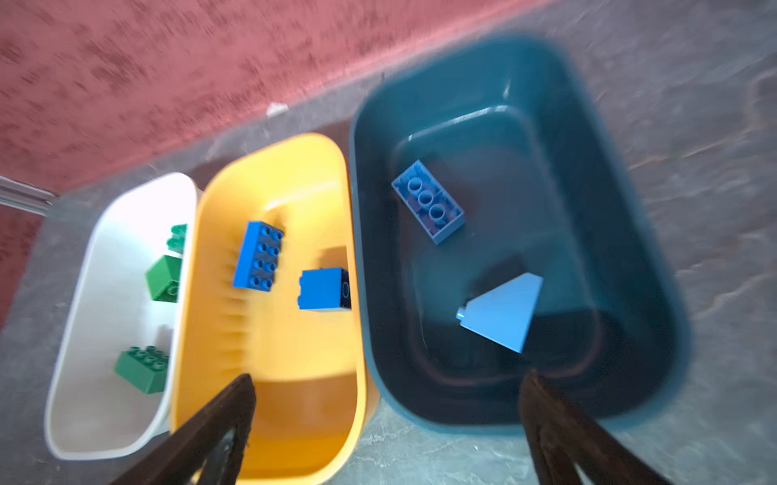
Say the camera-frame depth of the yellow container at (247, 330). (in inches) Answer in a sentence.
The range from the camera to the yellow container at (247, 330) is 10.8in.
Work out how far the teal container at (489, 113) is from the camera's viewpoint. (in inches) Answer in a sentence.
The distance between the lens and the teal container at (489, 113) is 9.9in.
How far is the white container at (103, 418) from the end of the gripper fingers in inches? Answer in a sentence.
Right now, the white container at (103, 418) is 13.9in from the gripper tips.
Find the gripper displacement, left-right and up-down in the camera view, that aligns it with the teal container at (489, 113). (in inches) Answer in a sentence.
To face the teal container at (489, 113) head-on, the hand should translate 4.0in right and 2.7in up.
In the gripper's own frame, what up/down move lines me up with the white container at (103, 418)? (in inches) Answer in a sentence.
For the arm to point straight at the white container at (103, 418), its up/down shift in gripper coordinates is 7.4in down.
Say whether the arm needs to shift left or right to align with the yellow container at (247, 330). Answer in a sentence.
To reach the yellow container at (247, 330), the hand has to go left.
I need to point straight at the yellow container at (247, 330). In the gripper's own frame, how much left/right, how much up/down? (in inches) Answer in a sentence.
The alignment correction needed for the yellow container at (247, 330) in gripper coordinates is 5.3in left and 4.6in down.
